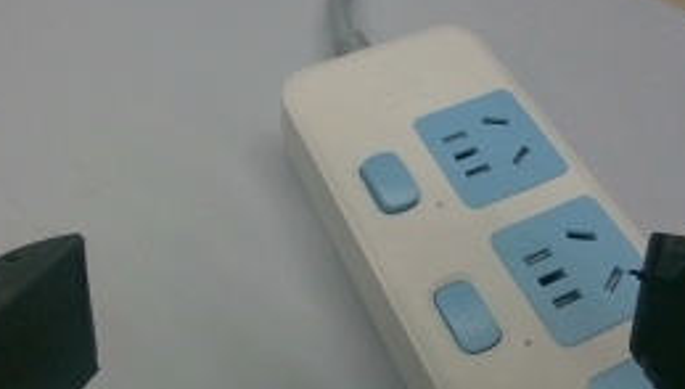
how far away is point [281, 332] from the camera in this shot 0.167 meters.
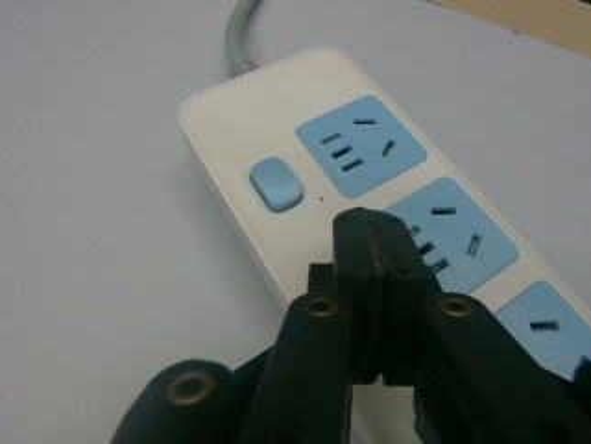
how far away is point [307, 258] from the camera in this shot 0.114 meters.
